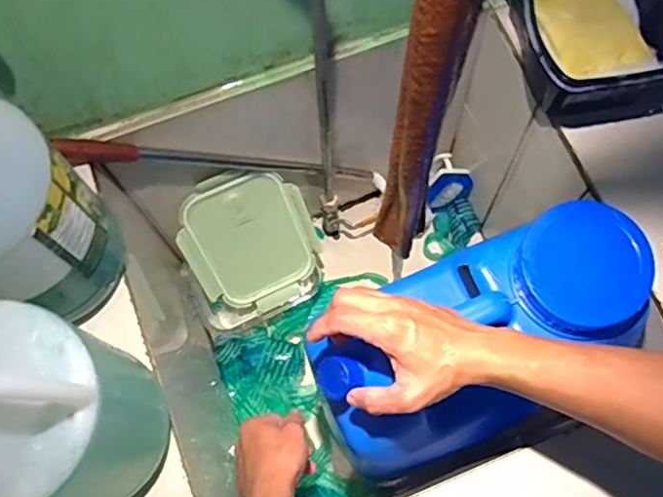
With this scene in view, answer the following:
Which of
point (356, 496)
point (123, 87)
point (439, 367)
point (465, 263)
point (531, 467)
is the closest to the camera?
point (439, 367)

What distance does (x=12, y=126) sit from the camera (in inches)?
17.80

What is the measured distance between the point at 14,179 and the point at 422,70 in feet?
0.97

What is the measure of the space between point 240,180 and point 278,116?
0.11 meters

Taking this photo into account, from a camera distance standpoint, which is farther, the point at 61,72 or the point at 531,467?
the point at 61,72

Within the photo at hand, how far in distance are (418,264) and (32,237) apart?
0.65m

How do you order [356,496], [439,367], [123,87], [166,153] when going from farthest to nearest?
[356,496] > [166,153] > [123,87] > [439,367]

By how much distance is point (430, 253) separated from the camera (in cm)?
98.3

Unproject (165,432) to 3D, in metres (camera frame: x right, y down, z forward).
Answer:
(-0.150, 0.168, 0.521)

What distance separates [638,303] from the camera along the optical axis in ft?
1.64

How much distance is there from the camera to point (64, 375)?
39.0cm

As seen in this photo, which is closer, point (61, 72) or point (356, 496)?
point (61, 72)

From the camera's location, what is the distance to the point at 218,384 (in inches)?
35.63

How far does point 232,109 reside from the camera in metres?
0.72

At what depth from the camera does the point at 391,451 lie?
0.51 metres

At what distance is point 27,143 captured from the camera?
1.500ft

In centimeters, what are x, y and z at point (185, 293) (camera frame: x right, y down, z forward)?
(-22.7, 7.5, 92.8)

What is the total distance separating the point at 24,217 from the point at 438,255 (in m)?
0.68

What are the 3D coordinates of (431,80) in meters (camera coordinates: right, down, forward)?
(0.063, -0.102, 0.373)

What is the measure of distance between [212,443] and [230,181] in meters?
0.40

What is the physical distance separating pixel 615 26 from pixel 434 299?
1.180ft

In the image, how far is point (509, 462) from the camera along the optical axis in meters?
0.52

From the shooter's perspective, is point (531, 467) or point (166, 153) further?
point (166, 153)
